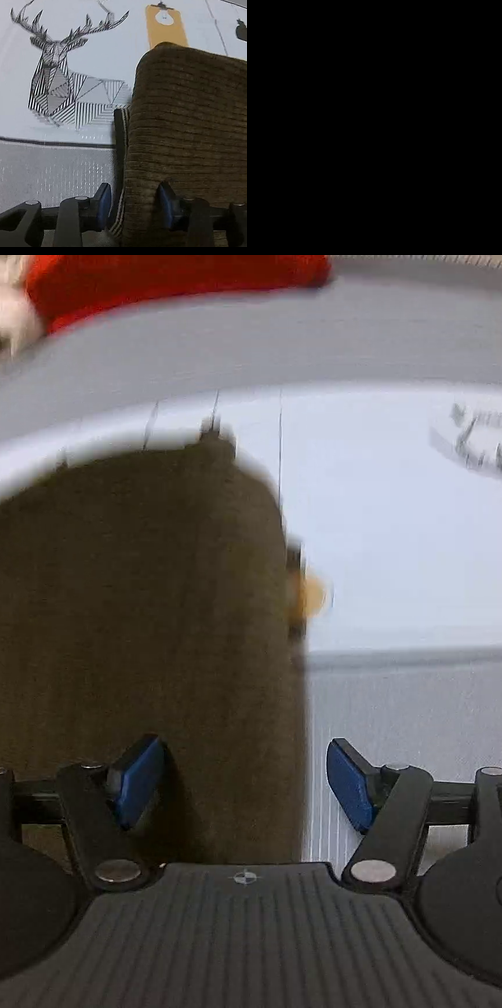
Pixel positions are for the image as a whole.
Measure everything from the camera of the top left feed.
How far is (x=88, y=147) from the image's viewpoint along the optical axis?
227 mm

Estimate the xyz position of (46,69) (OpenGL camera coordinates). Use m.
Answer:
(-0.093, 0.066, -0.257)

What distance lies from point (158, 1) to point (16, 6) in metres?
0.231

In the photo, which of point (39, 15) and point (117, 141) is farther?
point (39, 15)

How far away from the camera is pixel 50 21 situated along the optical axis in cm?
28.8

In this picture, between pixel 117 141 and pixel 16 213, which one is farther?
pixel 117 141

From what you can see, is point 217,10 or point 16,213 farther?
point 217,10

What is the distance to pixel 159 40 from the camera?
30.1 centimetres

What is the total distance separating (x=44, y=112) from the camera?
23.5 cm

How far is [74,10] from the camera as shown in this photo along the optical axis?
30.3cm

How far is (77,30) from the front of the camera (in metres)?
0.287

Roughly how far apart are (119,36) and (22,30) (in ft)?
0.451

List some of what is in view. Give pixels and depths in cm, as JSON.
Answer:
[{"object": "geometric deer", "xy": [59, 73], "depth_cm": 25.7}]

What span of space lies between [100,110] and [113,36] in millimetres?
113

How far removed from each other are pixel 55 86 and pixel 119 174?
0.124 meters

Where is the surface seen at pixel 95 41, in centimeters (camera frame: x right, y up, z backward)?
(-3.8, 10.8, -28.4)

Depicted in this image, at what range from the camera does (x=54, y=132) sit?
0.228 metres

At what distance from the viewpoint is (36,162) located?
0.213 m
